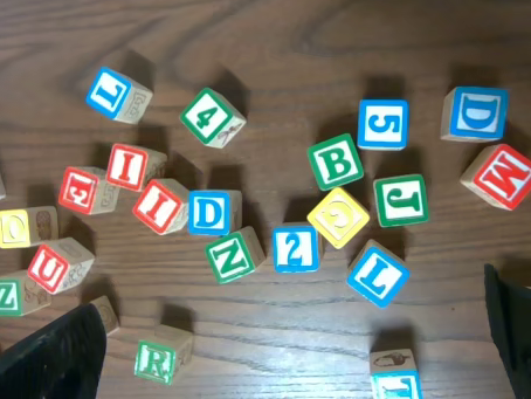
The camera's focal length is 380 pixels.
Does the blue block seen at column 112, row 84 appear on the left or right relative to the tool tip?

Left

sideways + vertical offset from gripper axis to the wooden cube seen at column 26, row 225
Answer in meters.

Left 0.204m, down 0.080m

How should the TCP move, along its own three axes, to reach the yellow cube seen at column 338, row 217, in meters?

Right 0.035m, down 0.049m, forward 0.145m

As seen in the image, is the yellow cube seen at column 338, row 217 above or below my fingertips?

Above

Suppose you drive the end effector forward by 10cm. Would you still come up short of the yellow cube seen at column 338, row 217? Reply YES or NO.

YES

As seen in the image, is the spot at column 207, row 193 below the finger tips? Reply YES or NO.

NO

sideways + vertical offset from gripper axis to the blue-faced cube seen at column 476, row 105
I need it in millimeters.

Right 116mm, up 21mm

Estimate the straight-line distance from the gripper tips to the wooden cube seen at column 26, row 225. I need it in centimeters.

28.6cm

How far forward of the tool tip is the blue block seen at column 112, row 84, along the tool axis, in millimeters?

210mm

